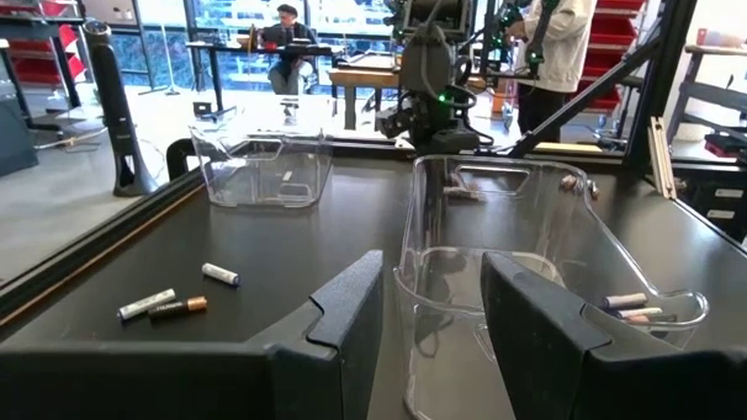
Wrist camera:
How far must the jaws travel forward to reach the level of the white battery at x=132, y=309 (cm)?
~17.9 cm.

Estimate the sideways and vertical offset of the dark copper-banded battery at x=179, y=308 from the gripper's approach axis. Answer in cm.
Left: 19.4 cm and down: 14.2 cm.

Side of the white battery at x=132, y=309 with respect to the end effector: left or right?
Left.

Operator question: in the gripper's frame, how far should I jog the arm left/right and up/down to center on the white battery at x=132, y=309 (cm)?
Left: 23.1 cm and down: 14.0 cm.

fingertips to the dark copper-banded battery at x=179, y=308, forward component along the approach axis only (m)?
~0.184 m.

